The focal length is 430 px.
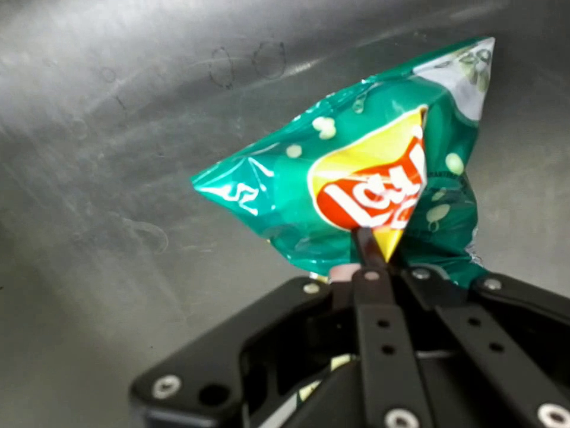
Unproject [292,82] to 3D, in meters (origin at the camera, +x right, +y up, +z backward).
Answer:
(0.004, 0.062, -0.202)

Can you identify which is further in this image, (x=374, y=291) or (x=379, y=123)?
(x=379, y=123)

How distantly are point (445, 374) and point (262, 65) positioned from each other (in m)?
0.155

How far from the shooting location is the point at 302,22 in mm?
187

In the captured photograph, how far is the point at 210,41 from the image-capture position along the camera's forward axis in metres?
0.195

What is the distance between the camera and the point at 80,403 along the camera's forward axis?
0.249 metres

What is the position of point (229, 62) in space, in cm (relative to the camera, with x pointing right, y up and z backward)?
(-2.5, 7.0, -19.9)

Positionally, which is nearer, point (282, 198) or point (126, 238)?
point (282, 198)

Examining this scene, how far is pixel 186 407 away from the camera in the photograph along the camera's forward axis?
8.0cm

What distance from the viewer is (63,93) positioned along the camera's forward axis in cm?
21.1

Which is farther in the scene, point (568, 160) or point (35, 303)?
point (35, 303)

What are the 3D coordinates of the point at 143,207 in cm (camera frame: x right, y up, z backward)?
(-8.0, 0.4, -24.6)

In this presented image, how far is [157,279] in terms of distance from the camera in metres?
0.274

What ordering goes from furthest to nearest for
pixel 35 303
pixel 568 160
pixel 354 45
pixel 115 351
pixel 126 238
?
1. pixel 115 351
2. pixel 126 238
3. pixel 35 303
4. pixel 568 160
5. pixel 354 45

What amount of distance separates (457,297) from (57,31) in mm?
199

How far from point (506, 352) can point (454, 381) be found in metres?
0.012

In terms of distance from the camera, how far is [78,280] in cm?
25.9

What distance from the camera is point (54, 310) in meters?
0.246

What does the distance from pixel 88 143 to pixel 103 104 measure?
0.024 metres

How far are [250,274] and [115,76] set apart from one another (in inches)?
5.35

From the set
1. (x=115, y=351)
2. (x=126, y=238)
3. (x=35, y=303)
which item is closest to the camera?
(x=35, y=303)

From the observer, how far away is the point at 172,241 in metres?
0.258

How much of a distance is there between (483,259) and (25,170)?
258mm
